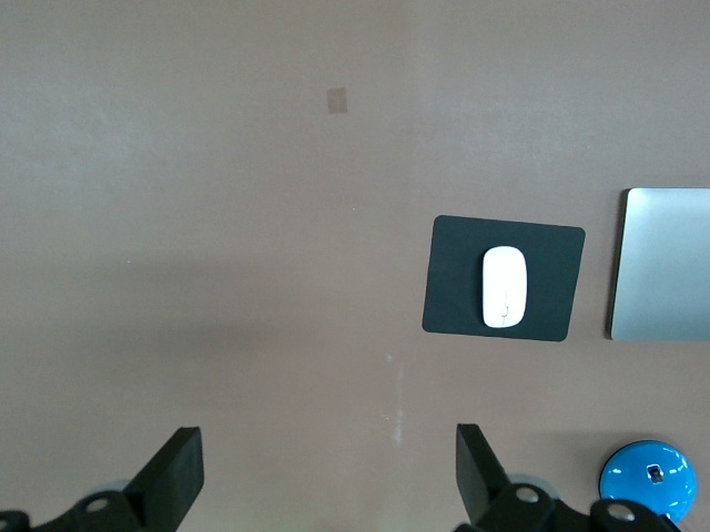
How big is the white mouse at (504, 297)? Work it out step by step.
Real span ≈ 10.9 cm
Endpoints: (504, 246), (504, 327)
Span in the image = 327 - 246 = 81 px
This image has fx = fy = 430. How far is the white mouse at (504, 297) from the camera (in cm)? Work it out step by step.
Depth = focal length × real span / span in the image = 430 × 10.9 / 81 = 57.9 cm
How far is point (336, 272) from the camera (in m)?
0.580
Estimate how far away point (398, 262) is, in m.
0.579
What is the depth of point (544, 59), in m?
0.533
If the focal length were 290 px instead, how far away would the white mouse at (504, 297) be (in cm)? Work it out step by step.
Depth = focal length × real span / span in the image = 290 × 10.9 / 81 = 39.0 cm
